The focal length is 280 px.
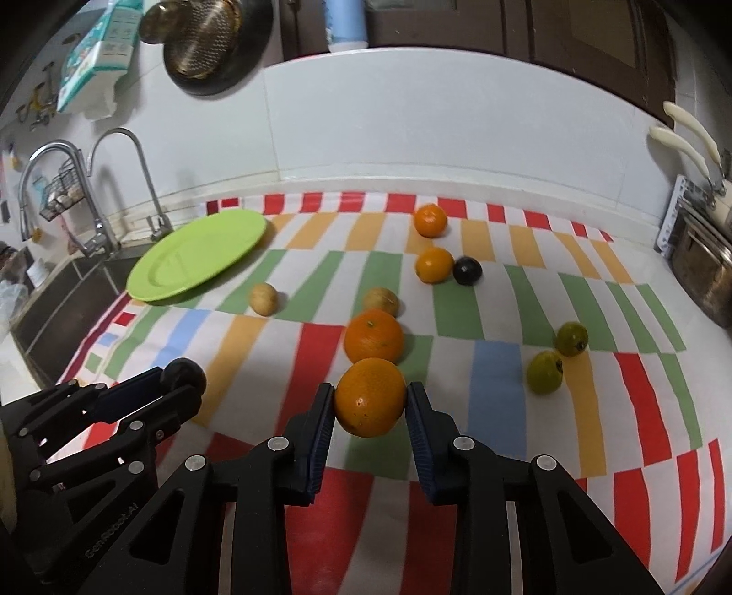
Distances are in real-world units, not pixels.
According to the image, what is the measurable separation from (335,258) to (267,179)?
0.820ft

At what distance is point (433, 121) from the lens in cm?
32.1

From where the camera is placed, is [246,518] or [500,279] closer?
[246,518]

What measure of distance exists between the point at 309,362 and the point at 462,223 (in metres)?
0.275

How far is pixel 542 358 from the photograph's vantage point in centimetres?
16.2

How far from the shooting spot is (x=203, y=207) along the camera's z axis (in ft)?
1.466

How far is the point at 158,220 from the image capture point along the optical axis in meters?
0.391

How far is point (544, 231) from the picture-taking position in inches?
13.21

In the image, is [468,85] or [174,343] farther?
[468,85]

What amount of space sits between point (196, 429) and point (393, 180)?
0.392 metres

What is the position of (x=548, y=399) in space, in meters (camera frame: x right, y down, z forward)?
(0.123, 0.059, 0.161)

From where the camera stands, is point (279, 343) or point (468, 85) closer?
point (279, 343)

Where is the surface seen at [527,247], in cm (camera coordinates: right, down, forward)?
(19.4, -8.4, 30.4)

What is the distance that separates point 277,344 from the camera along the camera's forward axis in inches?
8.44

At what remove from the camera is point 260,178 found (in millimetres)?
422

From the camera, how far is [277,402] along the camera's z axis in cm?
17.6

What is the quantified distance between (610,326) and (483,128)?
1.001ft
